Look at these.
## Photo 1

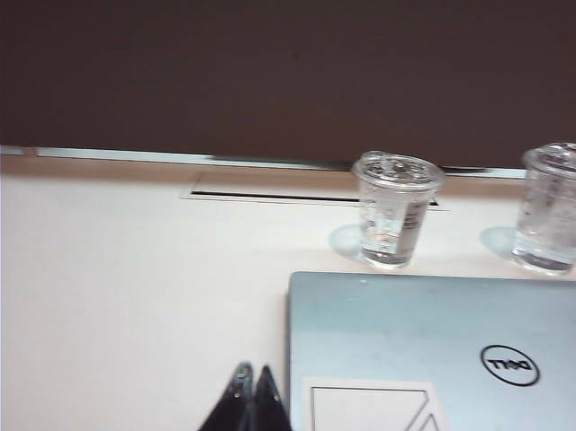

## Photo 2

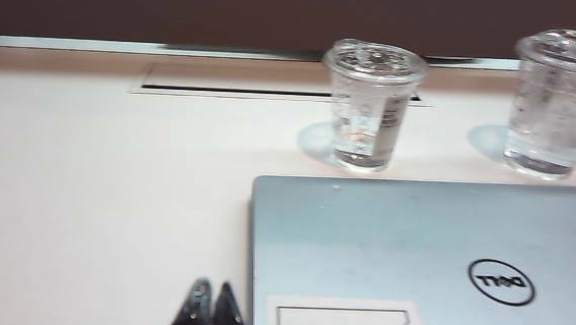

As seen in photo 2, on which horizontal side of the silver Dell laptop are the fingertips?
Left.
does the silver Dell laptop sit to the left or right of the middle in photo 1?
Right.
